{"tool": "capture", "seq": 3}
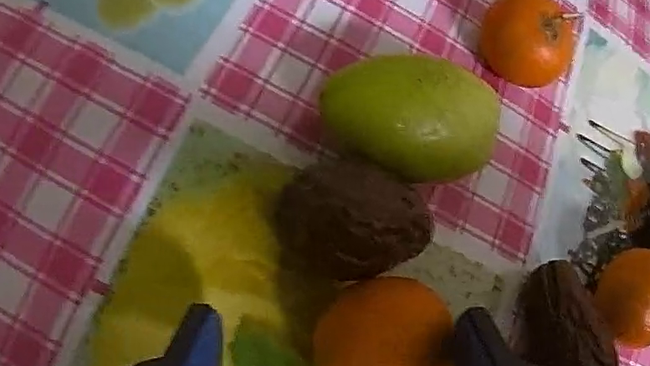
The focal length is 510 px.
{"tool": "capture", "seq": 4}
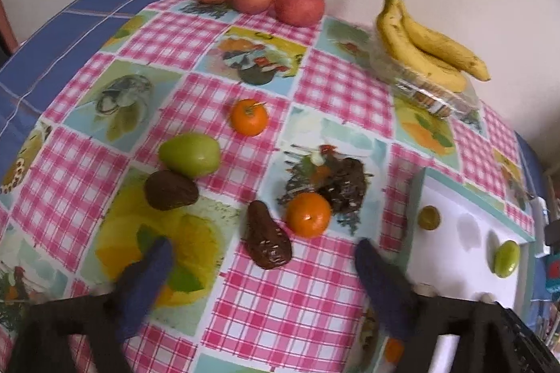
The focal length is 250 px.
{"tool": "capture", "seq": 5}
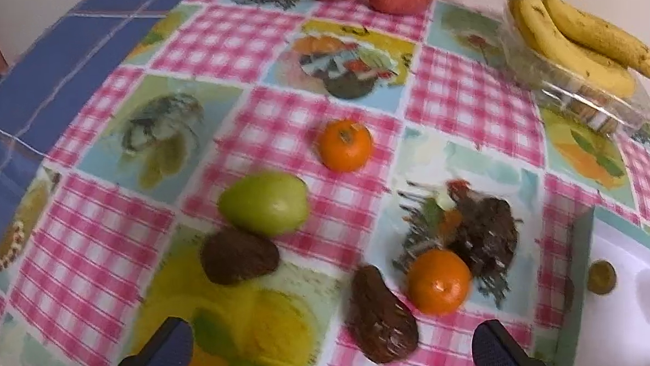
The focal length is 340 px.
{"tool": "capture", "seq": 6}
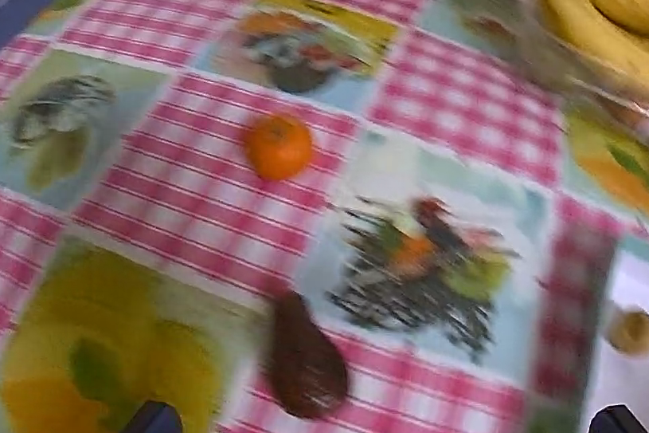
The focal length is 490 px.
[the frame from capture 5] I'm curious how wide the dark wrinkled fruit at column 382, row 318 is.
Close to 31 millimeters.

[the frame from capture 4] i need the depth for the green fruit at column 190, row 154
Its depth is about 186 millimeters.

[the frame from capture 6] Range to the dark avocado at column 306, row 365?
Roughly 179 millimeters from the viewpoint.

